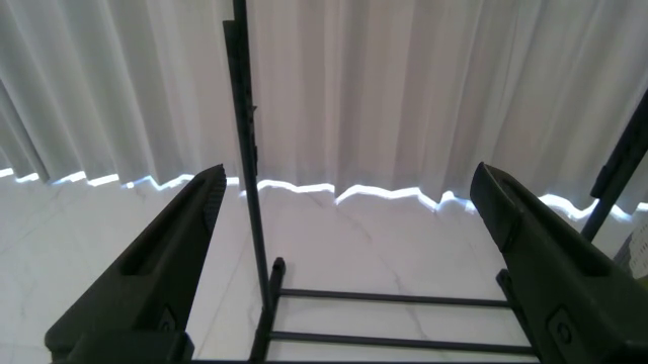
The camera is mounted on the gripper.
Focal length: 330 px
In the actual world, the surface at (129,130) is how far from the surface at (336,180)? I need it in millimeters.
I'd say 876 millimeters.
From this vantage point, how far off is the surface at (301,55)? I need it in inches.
The depth is 45.5 inches.
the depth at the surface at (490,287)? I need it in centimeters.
I'd estimate 100.1 centimeters.
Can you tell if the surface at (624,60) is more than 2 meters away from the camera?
No.
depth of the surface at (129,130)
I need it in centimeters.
Close to 133.7 centimeters.
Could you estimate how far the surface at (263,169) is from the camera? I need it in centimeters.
Somewhere near 140.8 centimeters.
